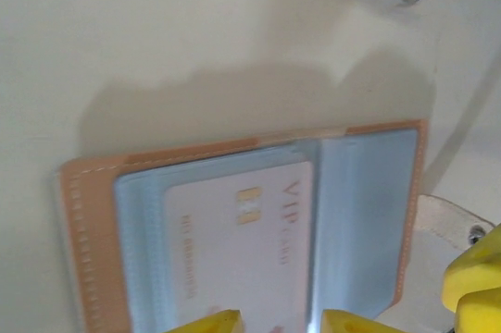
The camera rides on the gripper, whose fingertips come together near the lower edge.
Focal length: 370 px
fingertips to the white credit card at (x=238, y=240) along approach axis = 3 centimeters
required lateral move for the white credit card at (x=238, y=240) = left
